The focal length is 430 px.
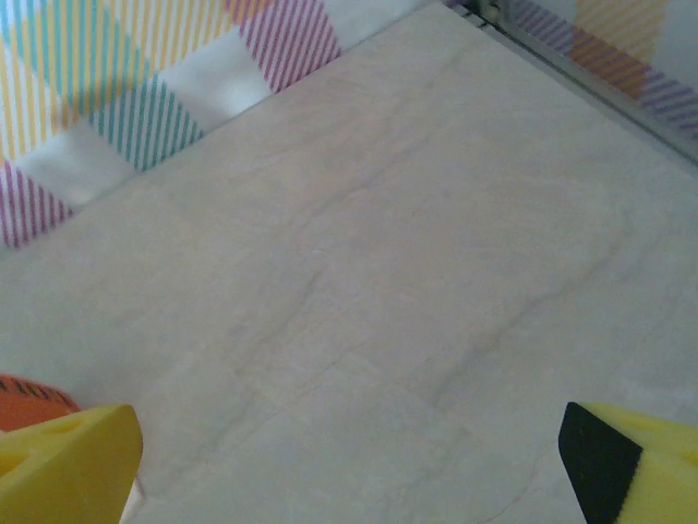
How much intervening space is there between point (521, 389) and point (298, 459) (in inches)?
5.35

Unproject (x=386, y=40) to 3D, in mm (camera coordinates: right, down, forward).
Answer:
(45, -237, 453)

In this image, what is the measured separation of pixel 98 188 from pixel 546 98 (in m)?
0.460

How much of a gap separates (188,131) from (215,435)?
0.330 metres

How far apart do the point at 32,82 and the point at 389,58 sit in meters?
0.336

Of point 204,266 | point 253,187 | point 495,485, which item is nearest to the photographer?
point 495,485

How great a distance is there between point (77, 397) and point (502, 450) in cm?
31.7

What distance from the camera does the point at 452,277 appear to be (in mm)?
284

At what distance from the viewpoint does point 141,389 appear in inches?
12.67

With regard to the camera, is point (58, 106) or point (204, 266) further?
point (58, 106)

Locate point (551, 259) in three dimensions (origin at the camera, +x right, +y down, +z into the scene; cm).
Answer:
(13.0, -0.3, 26.8)

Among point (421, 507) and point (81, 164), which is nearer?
point (421, 507)

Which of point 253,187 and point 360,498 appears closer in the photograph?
point 360,498

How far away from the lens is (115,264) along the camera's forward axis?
16.17 inches

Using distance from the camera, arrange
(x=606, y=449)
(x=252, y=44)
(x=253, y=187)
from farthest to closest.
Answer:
1. (x=252, y=44)
2. (x=253, y=187)
3. (x=606, y=449)

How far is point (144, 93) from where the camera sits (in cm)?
42.5

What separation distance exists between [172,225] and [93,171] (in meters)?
0.134

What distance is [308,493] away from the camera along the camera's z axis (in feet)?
0.800

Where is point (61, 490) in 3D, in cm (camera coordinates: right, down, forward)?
(-4.6, 3.7, 7.0)

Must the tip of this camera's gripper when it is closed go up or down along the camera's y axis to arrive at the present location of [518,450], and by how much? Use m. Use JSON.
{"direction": "down", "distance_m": 0.062}

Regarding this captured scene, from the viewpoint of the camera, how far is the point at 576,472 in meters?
0.088

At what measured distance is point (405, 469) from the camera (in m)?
0.234

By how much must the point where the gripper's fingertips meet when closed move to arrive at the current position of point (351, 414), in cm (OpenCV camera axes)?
(0.3, 5.6, 16.6)

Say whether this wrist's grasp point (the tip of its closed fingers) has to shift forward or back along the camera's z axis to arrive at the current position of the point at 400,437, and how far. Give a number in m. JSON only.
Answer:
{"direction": "forward", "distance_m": 0.150}

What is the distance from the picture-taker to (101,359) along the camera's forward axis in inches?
13.86

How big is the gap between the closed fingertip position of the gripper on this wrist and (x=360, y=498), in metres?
0.169

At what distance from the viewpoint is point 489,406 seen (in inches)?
9.29
